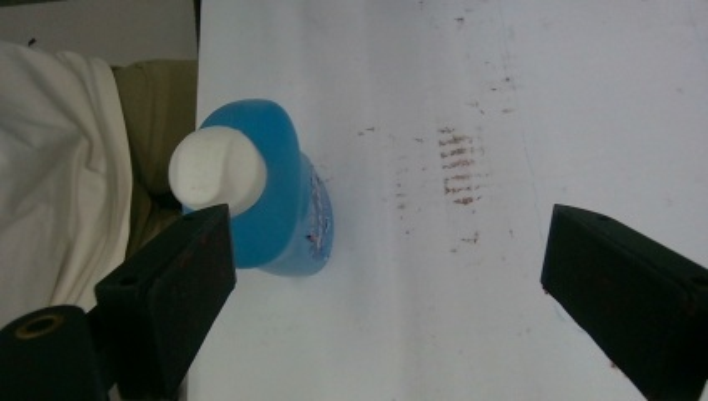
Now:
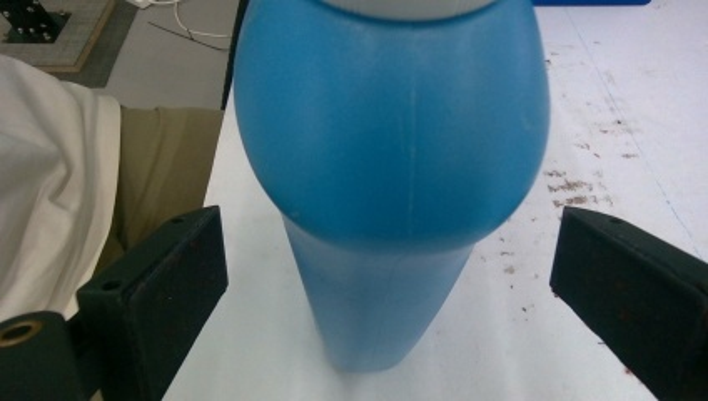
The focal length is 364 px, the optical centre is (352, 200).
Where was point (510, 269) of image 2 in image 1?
[402, 206]
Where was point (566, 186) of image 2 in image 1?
[453, 140]
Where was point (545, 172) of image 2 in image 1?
[438, 130]
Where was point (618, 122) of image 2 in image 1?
[507, 80]
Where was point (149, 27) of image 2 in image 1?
out of view
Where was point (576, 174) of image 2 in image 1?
[462, 130]
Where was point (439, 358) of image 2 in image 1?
[351, 264]
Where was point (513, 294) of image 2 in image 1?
[401, 223]
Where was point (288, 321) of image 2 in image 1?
hidden
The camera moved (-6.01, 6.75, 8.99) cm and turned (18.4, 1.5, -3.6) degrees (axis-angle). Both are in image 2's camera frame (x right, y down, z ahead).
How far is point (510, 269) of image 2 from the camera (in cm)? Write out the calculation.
In image 1: (402, 206)
Lens distortion: small
Without the rotation = (402, 206) rotated by (-18.4, -1.5, 3.6) degrees = (391, 331)
Parallax in x = 391 − 510 = -119 px
Pixels from centre = 391 − 352 = 39 px
Depth = (focal length × move right − pixels from centre × move ahead) / parallax = (364 × (-6.01) − 39 × 8.99) / (-119) = (-2187.64 − 350.61) / (-119) = -2538.25 / (-119) = 21.3 cm
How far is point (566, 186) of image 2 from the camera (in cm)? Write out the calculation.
In image 1: (453, 140)
Lens distortion: small
Without the rotation = (453, 140) rotated by (-18.4, -1.5, 3.6) degrees = (443, 264)
Parallax in x = 443 − 566 = -123 px
Pixels from centre = 443 − 352 = 91 px
Depth = (focal length × move right − pixels from centre × move ahead) / parallax = (364 × (-6.01) − 91 × 8.99) / (-123) = (-2187.64 − 818.09) / (-123) = -3005.73 / (-123) = 24.4 cm
